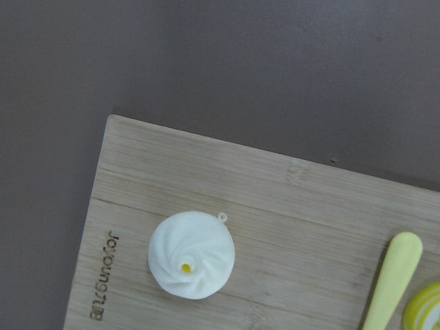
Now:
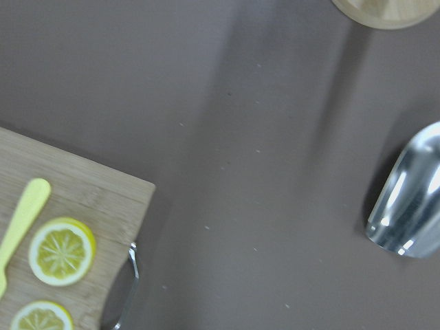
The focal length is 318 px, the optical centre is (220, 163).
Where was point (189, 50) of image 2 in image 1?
out of view
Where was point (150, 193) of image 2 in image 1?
out of view
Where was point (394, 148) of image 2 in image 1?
out of view
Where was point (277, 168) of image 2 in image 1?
out of view
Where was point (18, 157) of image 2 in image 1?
[363, 205]
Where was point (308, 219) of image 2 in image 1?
out of view
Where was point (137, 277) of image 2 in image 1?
out of view
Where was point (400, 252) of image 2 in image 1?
out of view
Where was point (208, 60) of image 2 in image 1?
out of view
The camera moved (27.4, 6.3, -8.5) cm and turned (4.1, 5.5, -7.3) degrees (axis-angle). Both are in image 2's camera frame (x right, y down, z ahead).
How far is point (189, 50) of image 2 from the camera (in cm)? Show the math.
Match in image 1: out of view, so can't triangulate
Depth ≈ 33.9 cm
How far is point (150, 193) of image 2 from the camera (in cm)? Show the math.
Match in image 1: out of view, so can't triangulate
Depth ≈ 31.7 cm
